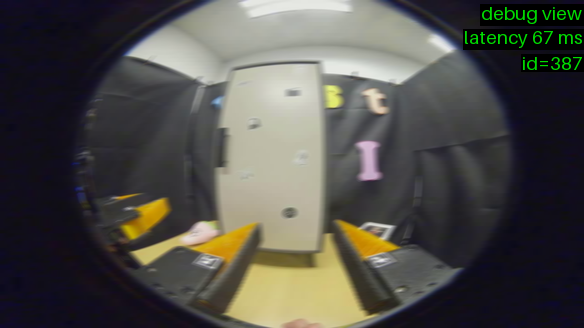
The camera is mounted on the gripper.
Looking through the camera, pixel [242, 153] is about forty-six centimetres away.
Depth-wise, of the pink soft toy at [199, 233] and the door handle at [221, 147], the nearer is the door handle.
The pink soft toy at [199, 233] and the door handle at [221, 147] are fifty-six centimetres apart.
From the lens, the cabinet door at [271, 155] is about forty-six centimetres away.
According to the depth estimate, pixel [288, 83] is forty-six centimetres from the camera.
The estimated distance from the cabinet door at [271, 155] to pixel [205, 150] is eighty-seven centimetres.
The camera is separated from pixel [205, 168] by one hundred one centimetres.
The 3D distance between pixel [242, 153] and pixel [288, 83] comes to thirty-four centimetres.
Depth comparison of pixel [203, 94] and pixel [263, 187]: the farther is pixel [203, 94].
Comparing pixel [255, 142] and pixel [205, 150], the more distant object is pixel [205, 150].
